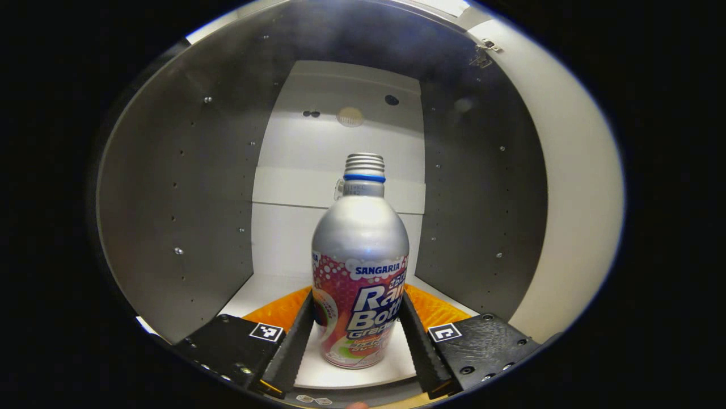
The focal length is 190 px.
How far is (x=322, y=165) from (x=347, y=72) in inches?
11.37

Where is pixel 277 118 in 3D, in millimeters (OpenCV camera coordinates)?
(-163, -194, 288)

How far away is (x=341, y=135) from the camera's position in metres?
0.314

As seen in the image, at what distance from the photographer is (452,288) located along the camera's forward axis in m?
0.239

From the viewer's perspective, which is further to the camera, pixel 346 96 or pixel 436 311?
pixel 346 96

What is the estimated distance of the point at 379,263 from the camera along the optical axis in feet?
0.274

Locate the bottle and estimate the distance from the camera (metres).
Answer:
(359, 283), 0.083 metres

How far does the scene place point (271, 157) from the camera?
11.17 inches

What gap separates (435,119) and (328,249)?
1.180ft

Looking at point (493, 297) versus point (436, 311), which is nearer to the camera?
point (436, 311)

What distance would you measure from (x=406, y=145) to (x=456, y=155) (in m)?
0.116

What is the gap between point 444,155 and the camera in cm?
28.9

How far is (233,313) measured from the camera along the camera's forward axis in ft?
0.484

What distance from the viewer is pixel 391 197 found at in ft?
1.074

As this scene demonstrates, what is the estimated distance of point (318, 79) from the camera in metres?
0.308

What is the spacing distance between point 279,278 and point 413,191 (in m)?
0.312

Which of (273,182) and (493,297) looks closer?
(493,297)

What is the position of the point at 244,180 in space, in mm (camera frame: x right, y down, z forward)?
(-183, -46, 240)
